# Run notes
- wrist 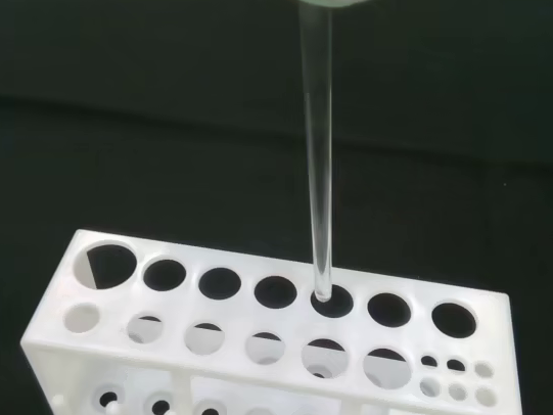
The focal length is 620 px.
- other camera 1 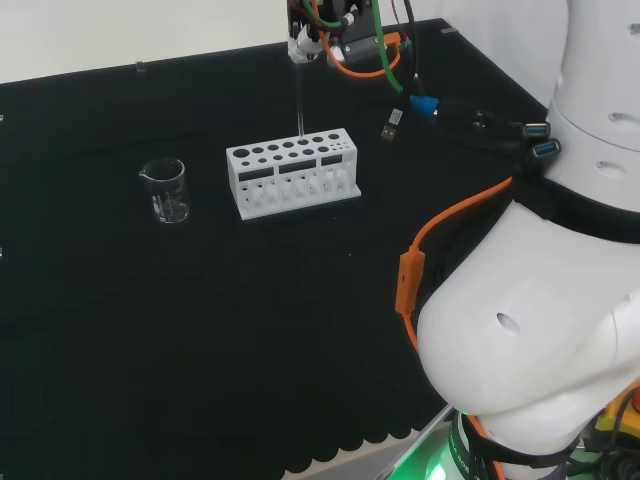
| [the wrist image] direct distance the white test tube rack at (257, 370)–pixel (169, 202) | 0.214 metres |
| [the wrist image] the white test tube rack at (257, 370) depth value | 0.280 metres |
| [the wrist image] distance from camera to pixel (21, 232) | 0.442 metres |
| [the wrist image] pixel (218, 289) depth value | 0.320 metres |
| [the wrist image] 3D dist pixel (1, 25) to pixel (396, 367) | 0.503 metres |
